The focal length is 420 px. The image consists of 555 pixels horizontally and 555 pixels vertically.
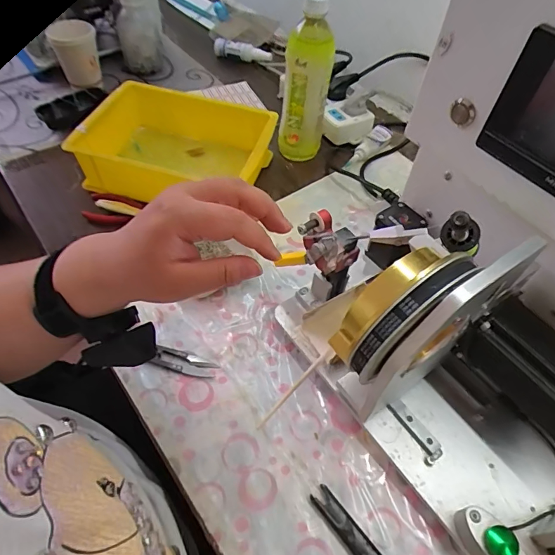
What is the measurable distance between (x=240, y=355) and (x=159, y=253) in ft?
0.717

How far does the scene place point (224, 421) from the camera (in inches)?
16.16

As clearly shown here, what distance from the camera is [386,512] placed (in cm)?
37.0

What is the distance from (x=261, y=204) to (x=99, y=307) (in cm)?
14.1

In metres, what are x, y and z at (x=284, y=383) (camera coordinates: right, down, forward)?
(0.008, 0.110, 0.435)

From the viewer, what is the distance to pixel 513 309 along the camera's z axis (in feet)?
1.164

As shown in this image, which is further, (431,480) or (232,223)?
(431,480)

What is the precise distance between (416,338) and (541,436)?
0.225m

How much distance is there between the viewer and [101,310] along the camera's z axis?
0.308 m

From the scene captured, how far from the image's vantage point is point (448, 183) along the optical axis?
1.339ft

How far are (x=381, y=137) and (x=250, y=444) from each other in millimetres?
523

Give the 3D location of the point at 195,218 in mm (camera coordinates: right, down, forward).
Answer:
(-50, -36, 256)

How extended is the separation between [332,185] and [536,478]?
433 mm

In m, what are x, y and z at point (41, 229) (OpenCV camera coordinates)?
(-0.315, -0.064, 0.557)

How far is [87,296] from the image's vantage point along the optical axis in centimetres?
28.9

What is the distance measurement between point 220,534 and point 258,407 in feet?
0.369

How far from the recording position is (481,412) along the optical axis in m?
0.404

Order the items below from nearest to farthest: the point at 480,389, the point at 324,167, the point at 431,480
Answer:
the point at 431,480, the point at 480,389, the point at 324,167

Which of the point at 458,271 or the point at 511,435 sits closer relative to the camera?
the point at 458,271

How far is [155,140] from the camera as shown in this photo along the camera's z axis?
654 millimetres

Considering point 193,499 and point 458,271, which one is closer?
point 458,271

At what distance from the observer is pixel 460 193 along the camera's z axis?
1.333ft

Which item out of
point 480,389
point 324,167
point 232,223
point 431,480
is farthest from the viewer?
point 324,167
